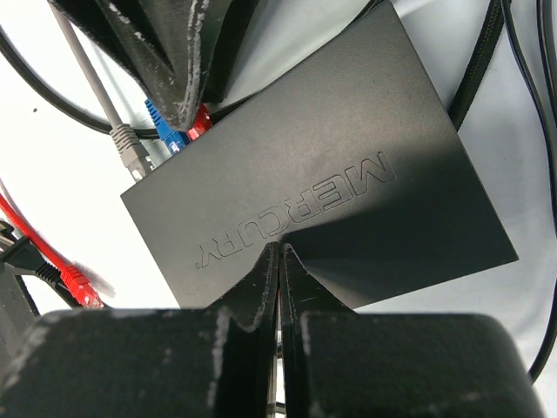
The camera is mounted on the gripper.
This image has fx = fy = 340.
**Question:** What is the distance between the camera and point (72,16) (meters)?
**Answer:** 0.119 m.

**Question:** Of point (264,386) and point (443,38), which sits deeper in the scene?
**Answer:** Point (443,38).

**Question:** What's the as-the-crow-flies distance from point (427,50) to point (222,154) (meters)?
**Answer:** 0.098 m.

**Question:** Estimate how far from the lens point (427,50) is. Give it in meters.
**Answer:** 0.138 m.

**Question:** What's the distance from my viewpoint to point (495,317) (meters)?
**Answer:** 0.156 m.

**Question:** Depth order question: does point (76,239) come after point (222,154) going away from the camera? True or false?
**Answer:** True.

